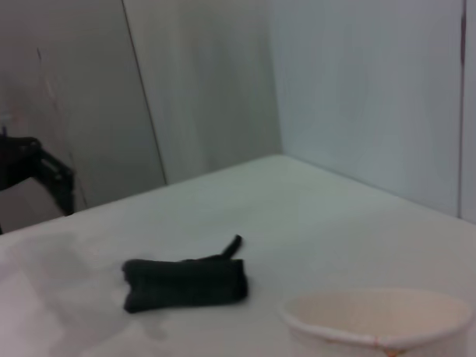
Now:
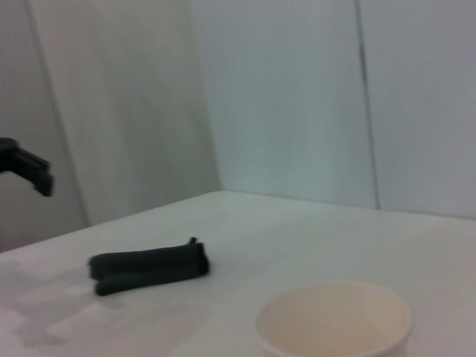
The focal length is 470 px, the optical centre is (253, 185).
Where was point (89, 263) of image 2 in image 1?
[123, 269]
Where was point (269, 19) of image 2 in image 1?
out of view
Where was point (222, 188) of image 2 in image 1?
[282, 151]
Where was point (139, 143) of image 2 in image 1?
[204, 76]
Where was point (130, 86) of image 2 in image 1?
[196, 12]
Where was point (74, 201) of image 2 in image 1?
[143, 125]
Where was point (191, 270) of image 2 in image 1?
[227, 294]
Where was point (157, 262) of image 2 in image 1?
[192, 279]
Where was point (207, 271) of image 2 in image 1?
[245, 295]
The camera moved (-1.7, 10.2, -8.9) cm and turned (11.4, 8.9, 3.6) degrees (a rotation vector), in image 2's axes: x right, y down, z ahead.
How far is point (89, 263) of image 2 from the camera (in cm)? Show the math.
Same point in image 1: (123, 269)
Lens distortion: small
Corrected for the turn = (123, 269) rotated by (-11.4, -8.9, -3.6) degrees = (38, 391)
Shift in y = 391 - 263 = 128 px
Pixels from centre = 391 - 185 = 206 px
Depth = (focal length * move down - pixels from centre * move ahead) / shift = (470 * 10.2 - 206 * (-8.9)) / 128 = (4794 - (-1833.4)) / 128 = 6627.4 / 128 = 51.8 cm
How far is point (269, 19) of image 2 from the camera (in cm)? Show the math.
Same point in image 1: out of view, so can't triangulate
Depth: about 71.7 cm
